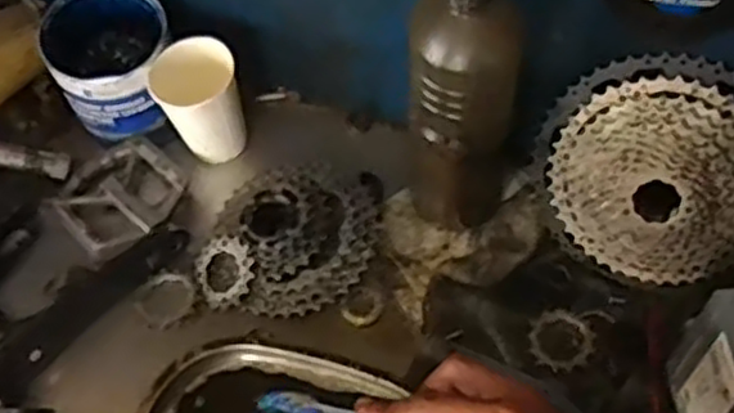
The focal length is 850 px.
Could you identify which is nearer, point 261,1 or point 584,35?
point 584,35

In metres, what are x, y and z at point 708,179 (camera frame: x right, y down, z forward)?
(0.243, -0.019, 0.594)

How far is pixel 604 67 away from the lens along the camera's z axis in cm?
61.0

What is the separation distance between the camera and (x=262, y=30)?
2.405 feet

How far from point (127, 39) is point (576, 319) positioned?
0.457m

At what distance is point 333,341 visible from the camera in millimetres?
664

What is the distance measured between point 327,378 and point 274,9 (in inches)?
11.81

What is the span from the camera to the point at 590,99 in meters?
0.620

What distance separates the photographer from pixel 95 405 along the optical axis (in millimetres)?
651

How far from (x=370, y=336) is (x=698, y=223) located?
0.263m

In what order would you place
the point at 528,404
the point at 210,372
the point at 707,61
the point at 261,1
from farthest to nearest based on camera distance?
the point at 261,1
the point at 210,372
the point at 707,61
the point at 528,404

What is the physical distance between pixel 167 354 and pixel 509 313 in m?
0.264

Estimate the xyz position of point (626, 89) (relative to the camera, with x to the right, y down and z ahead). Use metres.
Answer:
(0.188, -0.085, 0.607)

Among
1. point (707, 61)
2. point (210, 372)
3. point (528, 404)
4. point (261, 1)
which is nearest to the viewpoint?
point (528, 404)

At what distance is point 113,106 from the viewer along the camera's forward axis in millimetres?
714

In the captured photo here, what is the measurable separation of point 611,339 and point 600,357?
0.062ft

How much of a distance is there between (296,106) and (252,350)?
24.1 centimetres

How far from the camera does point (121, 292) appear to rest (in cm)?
70.6

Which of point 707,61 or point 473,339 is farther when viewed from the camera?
point 473,339

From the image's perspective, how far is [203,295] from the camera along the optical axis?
0.683 m

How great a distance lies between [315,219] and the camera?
0.684 meters

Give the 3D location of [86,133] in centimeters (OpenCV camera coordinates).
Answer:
(-24.8, -6.5, 77.3)

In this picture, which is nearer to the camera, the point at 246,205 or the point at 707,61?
the point at 707,61
